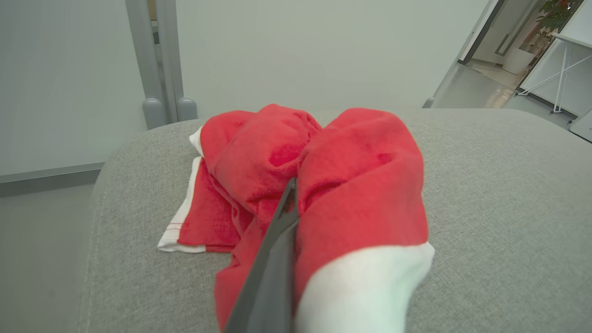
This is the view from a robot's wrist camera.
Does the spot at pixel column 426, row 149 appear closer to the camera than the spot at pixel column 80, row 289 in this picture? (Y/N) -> N
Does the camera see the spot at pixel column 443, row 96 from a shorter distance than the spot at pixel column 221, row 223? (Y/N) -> N
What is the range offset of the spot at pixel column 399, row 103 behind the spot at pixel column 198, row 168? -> Around 66.0 cm deeper.
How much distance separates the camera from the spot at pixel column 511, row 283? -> The spot at pixel column 511, row 283 sits about 14.1 cm away.
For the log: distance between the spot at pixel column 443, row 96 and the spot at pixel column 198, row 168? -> roughly 211.3 cm
